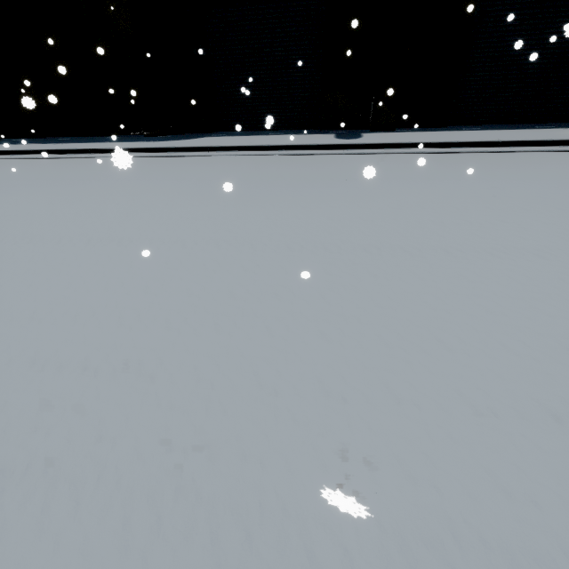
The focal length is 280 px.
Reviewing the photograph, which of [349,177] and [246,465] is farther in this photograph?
[349,177]

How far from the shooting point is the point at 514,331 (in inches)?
125

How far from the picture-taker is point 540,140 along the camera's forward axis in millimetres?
9109

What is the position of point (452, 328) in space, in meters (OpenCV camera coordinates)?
(1.91, 0.50, 3.25)

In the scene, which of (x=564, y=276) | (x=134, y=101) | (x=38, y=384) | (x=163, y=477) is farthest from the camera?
(x=134, y=101)

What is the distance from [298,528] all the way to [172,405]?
56.8 inches

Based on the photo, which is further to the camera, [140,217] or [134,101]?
[134,101]

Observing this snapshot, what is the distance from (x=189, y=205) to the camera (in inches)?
263

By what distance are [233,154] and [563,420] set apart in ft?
35.2

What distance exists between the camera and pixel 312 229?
5.37 m

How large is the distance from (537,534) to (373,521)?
102 centimetres

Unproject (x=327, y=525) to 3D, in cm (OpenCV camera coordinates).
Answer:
(29, 163, 192)

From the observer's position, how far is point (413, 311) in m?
3.51

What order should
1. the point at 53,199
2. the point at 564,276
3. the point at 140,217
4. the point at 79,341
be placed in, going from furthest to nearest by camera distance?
the point at 53,199, the point at 140,217, the point at 564,276, the point at 79,341

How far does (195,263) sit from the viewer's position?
4.62 meters

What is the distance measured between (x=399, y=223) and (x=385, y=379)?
3.58 m

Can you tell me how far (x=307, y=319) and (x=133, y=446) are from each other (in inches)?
82.8

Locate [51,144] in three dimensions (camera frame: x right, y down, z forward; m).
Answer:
(-10.23, -6.14, 12.48)

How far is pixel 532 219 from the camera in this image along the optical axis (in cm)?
532

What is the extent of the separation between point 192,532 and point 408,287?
11.3 feet

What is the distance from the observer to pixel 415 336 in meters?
3.18

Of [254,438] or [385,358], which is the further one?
[385,358]

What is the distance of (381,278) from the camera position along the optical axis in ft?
13.3
